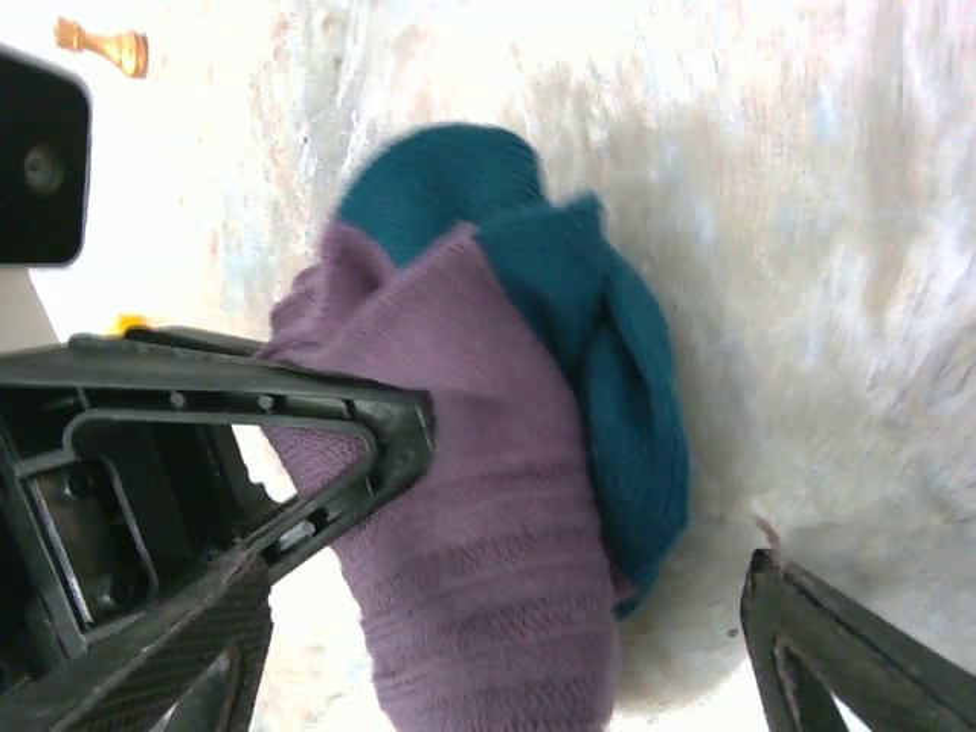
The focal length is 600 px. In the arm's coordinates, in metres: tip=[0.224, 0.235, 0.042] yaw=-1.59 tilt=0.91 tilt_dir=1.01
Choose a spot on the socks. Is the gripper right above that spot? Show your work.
Socks: pixel (488, 519)
Where the gripper would land: (506, 584)
Gap right in the image ≈ -0.003 m
Gap up in the image ≈ 0.010 m
Image right, in the arm's axes = (cos(yaw), sin(yaw)) = (cos(-1.59), sin(-1.59)) = (-0.019, -1.000)
Image up, in the arm's axes = (-sin(yaw), cos(yaw)) = (1.000, -0.019)
Move = gap right × image right + gap up × image up = -0.003 × (-0.019, -1.000) + 0.010 × (1.000, -0.019) = (0.010, 0.003) m
Target = tip + move = (0.224, 0.235) + (0.010, 0.003) = (0.234, 0.238) m
Length of the move = √(0.010² + 0.003²) = 0.010 m
Lined up (within 0.02 m)? 0.010 < 0.02, so yes
